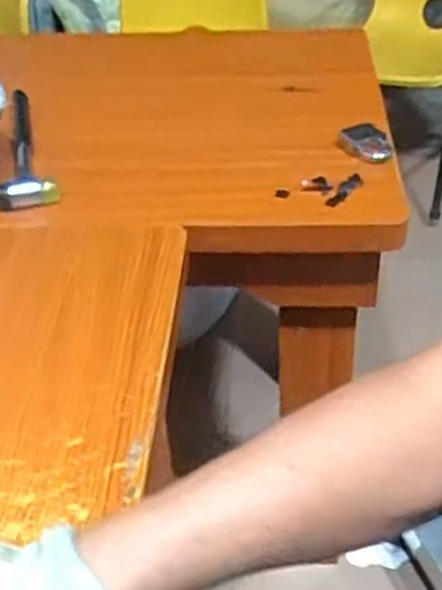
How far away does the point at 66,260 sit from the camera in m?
0.662

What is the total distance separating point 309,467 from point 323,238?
385mm

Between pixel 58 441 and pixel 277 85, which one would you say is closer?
pixel 58 441

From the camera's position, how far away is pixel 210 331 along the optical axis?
1341mm

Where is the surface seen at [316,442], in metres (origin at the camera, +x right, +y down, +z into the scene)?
(0.042, 0.065, 0.337)

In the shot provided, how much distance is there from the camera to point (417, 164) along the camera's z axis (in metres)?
1.973

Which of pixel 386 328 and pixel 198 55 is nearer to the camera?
pixel 198 55

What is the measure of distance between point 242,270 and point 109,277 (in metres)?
0.143

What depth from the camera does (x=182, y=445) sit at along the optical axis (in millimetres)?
1264

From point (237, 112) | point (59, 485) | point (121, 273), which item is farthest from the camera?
point (237, 112)

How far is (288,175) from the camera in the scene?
29.55 inches

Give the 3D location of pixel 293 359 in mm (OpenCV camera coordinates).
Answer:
(80, 71, 840)

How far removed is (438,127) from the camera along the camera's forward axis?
7.568 ft

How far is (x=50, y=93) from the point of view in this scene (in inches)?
35.73

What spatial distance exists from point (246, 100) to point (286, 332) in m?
0.275

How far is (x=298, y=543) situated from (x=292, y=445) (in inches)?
1.68

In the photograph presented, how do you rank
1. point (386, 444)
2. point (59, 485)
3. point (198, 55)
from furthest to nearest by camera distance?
point (198, 55)
point (59, 485)
point (386, 444)

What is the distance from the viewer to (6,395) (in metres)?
0.537

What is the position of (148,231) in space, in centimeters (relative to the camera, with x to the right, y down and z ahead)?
(-6.4, -5.6, 67.8)

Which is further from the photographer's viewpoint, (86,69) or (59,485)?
(86,69)

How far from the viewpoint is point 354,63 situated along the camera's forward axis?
955 millimetres

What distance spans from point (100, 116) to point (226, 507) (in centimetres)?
64.1

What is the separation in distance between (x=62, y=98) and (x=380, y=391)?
672 mm
